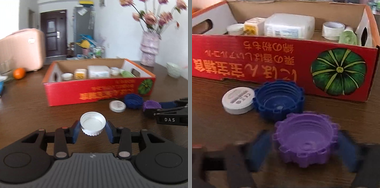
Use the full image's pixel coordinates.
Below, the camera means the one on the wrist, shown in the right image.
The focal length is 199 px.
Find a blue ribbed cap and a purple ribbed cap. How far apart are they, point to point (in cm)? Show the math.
Blue ribbed cap: pixel (280, 99), depth ≈ 20.6 cm
Purple ribbed cap: pixel (305, 139), depth ≈ 14.5 cm
Gap across the image ≈ 3.7 cm
Depth gap = 20.6 − 14.5 = 6.1 cm
Straight-line distance = √(gap across the image² + depth gap²) = √(3.7² + 6.1²) = 7.1 cm
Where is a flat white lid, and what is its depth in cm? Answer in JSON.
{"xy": [238, 100], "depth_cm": 20.9}
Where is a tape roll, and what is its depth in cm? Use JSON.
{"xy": [332, 29], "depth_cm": 35.8}
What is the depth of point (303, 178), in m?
0.146
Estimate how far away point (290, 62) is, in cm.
21.1
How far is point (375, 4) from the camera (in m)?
1.793
